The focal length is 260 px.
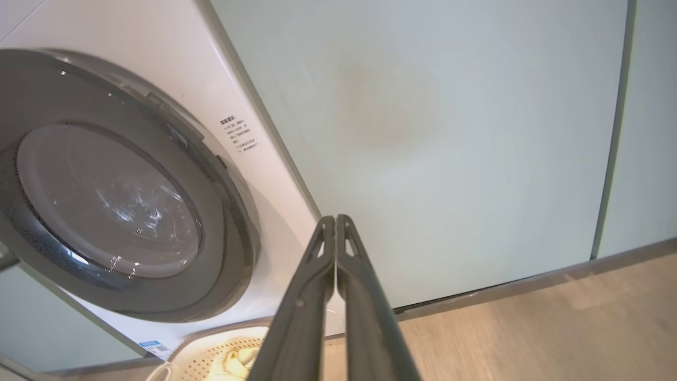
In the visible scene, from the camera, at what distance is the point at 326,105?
0.298 metres

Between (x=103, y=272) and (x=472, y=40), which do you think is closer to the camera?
(x=472, y=40)

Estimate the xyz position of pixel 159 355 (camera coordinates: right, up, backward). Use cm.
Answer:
(-45.5, -42.2, -64.4)

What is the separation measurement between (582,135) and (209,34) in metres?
0.455

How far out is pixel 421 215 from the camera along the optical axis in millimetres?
386

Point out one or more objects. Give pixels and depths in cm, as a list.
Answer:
- machine [211,79]: 28.2 cm
- basket [211,344]: 55.7 cm
- door [232,223]: 34.3 cm
- mint cabinet [449,132]: 31.5 cm

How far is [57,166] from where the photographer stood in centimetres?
37.6

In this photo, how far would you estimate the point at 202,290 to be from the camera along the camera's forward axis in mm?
435

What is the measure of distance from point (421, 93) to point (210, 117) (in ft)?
0.814

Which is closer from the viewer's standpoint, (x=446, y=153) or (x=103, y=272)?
(x=446, y=153)

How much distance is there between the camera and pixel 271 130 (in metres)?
0.315

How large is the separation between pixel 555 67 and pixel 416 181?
0.199 metres

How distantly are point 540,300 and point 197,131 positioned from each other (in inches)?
26.32

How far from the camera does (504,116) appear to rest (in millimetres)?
303

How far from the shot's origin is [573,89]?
28.1 centimetres

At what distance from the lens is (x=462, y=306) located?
21.23 inches

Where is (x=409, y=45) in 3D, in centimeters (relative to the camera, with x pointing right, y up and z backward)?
(7.6, 15.3, -26.4)

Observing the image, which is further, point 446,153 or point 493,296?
point 493,296
